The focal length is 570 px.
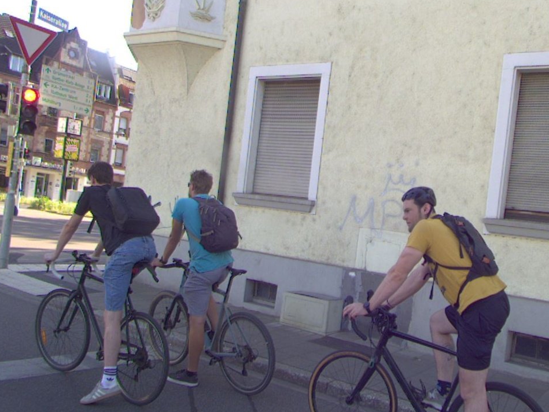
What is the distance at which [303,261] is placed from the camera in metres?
8.11

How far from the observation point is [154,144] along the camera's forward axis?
34.2ft

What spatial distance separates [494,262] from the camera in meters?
3.46

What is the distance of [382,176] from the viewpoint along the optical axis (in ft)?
24.6

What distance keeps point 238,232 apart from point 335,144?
330 cm

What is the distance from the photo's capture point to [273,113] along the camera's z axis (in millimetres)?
8974

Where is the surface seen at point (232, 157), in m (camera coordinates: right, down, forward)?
(-0.63, -0.73, 9.23)

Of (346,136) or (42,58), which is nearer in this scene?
(346,136)

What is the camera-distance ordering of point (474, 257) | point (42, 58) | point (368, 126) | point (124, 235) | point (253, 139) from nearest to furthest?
1. point (474, 257)
2. point (124, 235)
3. point (368, 126)
4. point (253, 139)
5. point (42, 58)

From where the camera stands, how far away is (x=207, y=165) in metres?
9.56

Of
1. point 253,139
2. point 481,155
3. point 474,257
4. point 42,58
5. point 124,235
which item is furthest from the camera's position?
point 42,58

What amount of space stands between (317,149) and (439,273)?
4.78 m

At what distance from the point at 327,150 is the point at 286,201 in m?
0.93

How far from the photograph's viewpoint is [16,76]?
60839mm

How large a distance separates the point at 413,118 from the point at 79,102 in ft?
23.1

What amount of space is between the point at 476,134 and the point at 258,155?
3.59 m

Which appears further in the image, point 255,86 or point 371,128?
point 255,86

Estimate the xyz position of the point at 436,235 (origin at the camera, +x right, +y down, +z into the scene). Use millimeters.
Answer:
(1041, 178, 3553)

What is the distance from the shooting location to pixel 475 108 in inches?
266

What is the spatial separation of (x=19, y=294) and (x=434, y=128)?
6325 millimetres

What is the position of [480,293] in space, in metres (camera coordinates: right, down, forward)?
(1.27, 0.52, 3.36)

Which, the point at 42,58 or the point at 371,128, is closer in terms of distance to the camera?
the point at 371,128

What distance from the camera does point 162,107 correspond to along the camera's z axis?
10.4 meters
